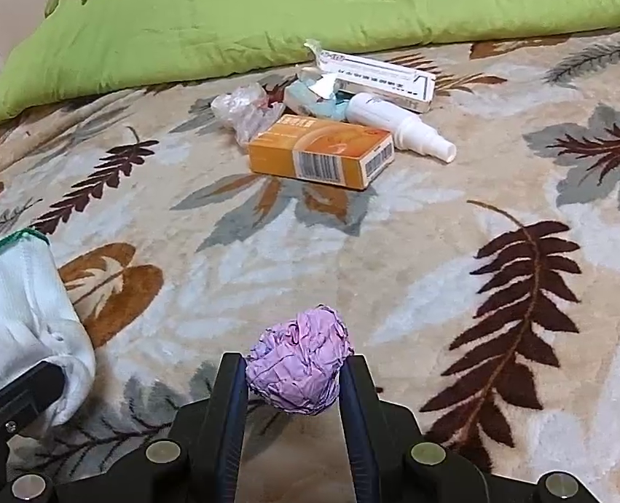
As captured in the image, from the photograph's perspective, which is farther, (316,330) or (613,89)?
(613,89)

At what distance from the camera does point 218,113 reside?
368 mm

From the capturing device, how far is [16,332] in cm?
16.4

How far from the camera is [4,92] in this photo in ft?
2.088

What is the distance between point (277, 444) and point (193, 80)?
1.754 feet

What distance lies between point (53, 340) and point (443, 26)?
490 millimetres

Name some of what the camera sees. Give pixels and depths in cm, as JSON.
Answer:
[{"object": "orange box", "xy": [319, 156], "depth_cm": 30.5}, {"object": "crumpled purple paper ball", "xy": [297, 360], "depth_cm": 12.0}, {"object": "long white carton", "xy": [385, 76], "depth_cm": 36.4}, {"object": "white spray bottle", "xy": [399, 126], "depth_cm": 31.6}]

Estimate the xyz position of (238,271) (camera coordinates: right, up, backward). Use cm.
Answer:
(-4.2, -1.2, -26.3)

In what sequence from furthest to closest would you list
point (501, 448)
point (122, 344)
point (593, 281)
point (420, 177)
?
point (420, 177) > point (122, 344) > point (593, 281) > point (501, 448)

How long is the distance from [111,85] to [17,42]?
2.401 feet

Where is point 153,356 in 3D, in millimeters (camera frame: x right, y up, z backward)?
(-83, -56, -224)

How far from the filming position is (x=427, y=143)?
0.307 m

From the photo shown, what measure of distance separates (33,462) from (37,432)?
4.5 cm

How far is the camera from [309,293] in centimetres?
23.5

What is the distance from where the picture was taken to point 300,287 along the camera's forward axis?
9.50 inches

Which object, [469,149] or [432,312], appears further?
[469,149]

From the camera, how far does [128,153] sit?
1.436 ft

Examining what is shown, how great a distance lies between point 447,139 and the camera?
1.058 ft
